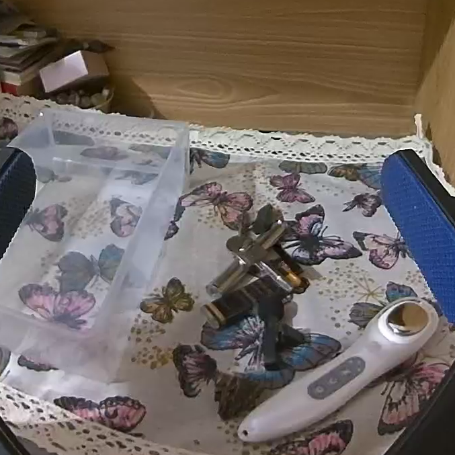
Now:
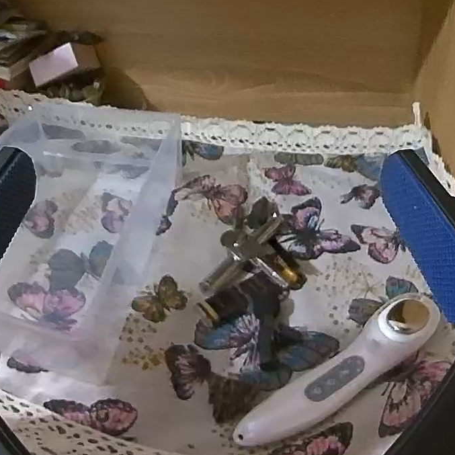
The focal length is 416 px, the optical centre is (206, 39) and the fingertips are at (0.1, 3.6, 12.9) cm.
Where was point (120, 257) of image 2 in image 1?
[130, 260]
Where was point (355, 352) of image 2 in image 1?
[355, 353]
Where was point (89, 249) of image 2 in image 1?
[99, 252]
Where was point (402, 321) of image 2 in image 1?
[402, 324]
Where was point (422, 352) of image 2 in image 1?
[421, 354]
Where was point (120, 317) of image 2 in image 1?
[129, 318]
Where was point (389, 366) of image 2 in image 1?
[389, 367]
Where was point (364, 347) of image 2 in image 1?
[365, 349]
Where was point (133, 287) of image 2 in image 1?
[142, 289]
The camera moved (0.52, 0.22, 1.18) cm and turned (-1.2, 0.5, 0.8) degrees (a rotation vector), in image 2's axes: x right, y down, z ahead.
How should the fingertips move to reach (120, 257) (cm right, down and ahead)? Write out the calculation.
Match in image 1: (130, 260)
Lens distortion: too large to triangulate
Estimated depth ≈ 23.4 cm
Right of the camera ≈ -5.5 cm
Down from the camera ≈ 13.8 cm
Offset = (right, down, depth) - fingertips = (-5.5, 13.8, 23.4) - (0.1, 3.6, 12.9) = (-5.6, 10.2, 10.5) cm
Between the fingers? no
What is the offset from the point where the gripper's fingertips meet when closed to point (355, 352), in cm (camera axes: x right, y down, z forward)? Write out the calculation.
Match in image 1: (355, 353)
Lens distortion: too large to triangulate
Estimated depth ≈ 18.9 cm
Right of the camera ≈ 9.1 cm
Down from the camera ≈ 19.2 cm
Offset = (right, down, depth) - fingertips = (9.1, 19.2, 18.9) - (0.1, 3.6, 12.9) = (9.0, 15.6, 6.0) cm
Between the fingers? no
